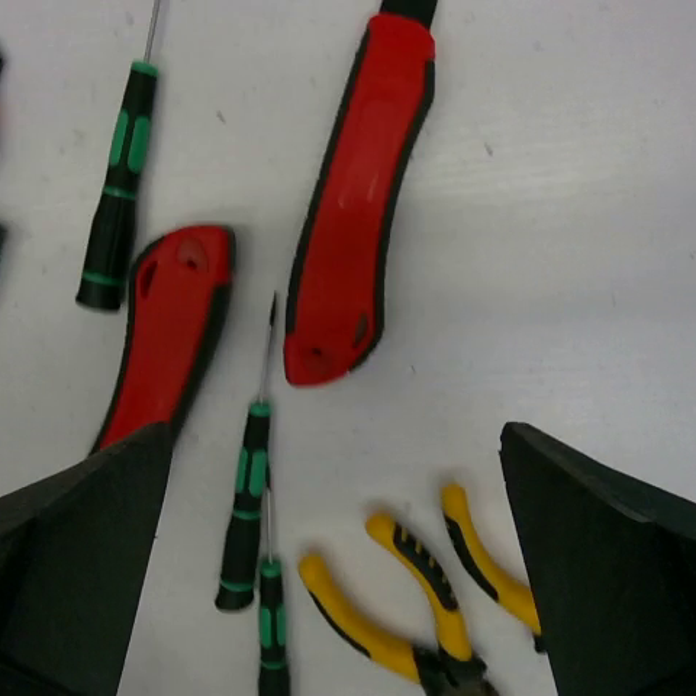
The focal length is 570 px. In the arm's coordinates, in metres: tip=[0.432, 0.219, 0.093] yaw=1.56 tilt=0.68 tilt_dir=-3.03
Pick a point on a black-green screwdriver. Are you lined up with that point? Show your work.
Black-green screwdriver: at (108, 257)
Where the gripper would land if lowered straight down: (352, 375)
Error right in the image ≈ -0.099 m
Error up in the image ≈ 0.048 m
Image right, in the arm's axes = (cos(yaw), sin(yaw)) = (cos(1.56), sin(1.56)) = (0.011, 1.000)
Image up, in the arm's axes = (-sin(yaw), cos(yaw)) = (-1.000, 0.011)
Move = error right × image right + error up × image up = -0.099 × (0.011, 1.000) + 0.048 × (-1.000, 0.011) = (-0.049, -0.098) m
New position = tip + move = (0.432, 0.219) + (-0.049, -0.098) = (0.383, 0.121) m
Distance to move = √((-0.049)² + (-0.098)²) = 0.110 m
Lined up (within 0.02 m)? 0.110 ≥ 0.02, so no
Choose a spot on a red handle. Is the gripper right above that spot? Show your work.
Red handle: at (181, 276)
Where the gripper would land if lowered straight down: (352, 375)
Error right in the image ≈ -0.066 m
Error up in the image ≈ 0.040 m
Image right, in the arm's axes = (cos(yaw), sin(yaw)) = (cos(1.56), sin(1.56)) = (0.011, 1.000)
Image up, in the arm's axes = (-sin(yaw), cos(yaw)) = (-1.000, 0.011)
Move = error right × image right + error up × image up = -0.066 × (0.011, 1.000) + 0.040 × (-1.000, 0.011) = (-0.041, -0.066) m
New position = tip + move = (0.432, 0.219) + (-0.041, -0.066) = (0.391, 0.153) m
Distance to move = √((-0.041)² + (-0.066)²) = 0.078 m
Lined up (within 0.02 m)? 0.078 ≥ 0.02, so no
